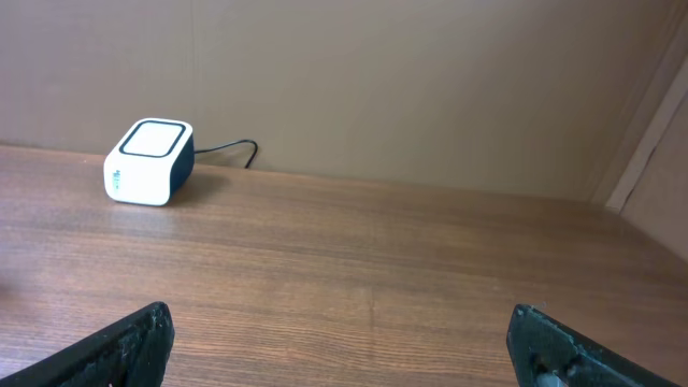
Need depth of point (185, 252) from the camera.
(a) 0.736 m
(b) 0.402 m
b
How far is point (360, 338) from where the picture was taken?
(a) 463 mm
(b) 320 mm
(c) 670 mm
b
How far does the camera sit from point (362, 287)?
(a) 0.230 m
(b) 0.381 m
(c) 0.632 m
b
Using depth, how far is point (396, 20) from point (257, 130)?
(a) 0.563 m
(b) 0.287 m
b
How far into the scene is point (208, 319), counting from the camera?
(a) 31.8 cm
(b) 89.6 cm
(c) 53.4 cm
a
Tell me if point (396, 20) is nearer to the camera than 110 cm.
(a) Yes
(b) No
a
